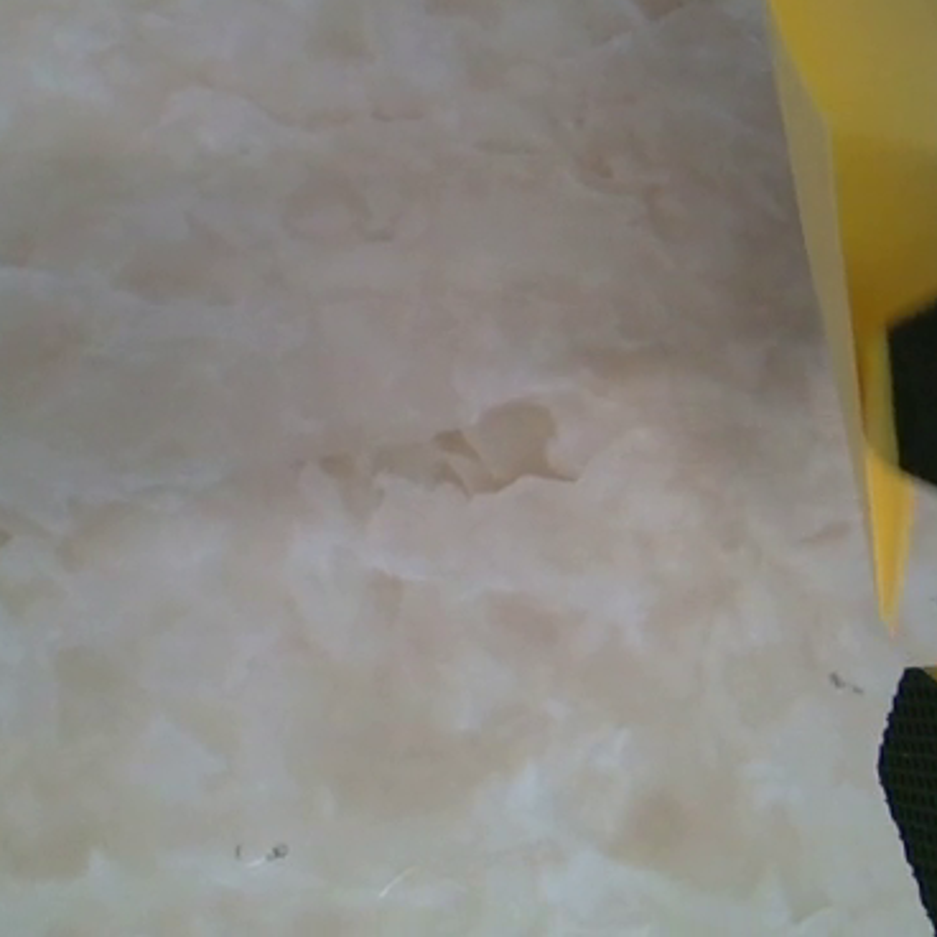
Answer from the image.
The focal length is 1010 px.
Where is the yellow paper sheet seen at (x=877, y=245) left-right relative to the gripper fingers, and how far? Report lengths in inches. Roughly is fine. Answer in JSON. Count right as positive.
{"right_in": 5}
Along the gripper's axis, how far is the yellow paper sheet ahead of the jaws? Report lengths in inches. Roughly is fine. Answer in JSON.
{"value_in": 7}
